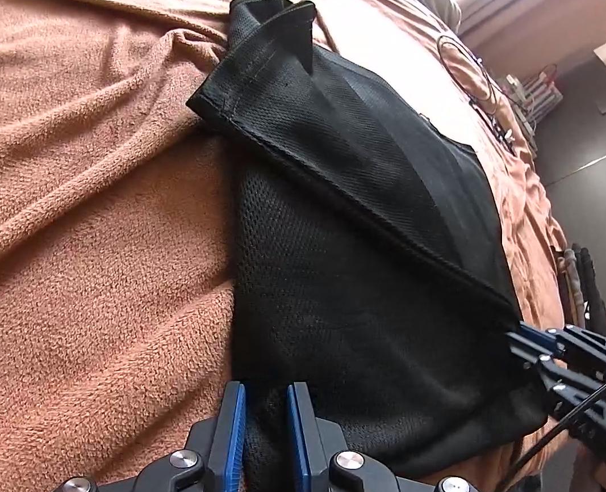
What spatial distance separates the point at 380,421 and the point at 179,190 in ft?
0.420

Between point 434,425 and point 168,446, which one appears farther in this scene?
point 434,425

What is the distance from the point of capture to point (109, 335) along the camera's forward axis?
0.093 m

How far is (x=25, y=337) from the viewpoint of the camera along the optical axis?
0.248 feet

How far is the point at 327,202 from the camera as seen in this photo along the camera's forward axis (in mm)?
155

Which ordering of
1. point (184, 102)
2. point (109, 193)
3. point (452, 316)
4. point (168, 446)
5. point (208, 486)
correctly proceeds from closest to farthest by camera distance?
point (208, 486), point (168, 446), point (109, 193), point (184, 102), point (452, 316)

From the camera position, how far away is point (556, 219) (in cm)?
120.1

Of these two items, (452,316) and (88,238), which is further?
(452,316)

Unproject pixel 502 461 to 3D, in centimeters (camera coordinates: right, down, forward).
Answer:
(16.7, 16.0, 20.5)

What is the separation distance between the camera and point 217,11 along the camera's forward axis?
207 millimetres

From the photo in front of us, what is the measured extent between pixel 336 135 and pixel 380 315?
0.304 feet

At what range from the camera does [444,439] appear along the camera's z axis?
6.17 inches

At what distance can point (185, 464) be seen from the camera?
0.217 ft

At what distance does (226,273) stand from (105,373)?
2.33 inches

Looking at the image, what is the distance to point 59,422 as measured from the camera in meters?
0.068

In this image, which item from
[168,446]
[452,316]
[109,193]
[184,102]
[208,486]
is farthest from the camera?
[452,316]

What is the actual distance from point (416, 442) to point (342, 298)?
8.0cm

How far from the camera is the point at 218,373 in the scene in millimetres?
110

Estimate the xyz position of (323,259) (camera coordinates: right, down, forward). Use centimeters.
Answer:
(0.8, 0.6, 14.4)

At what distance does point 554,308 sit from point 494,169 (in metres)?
0.233

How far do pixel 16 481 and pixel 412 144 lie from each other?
0.980 ft

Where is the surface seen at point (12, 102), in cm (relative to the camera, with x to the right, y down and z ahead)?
(-11.6, -6.7, 9.9)

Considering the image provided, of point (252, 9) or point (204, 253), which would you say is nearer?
point (204, 253)
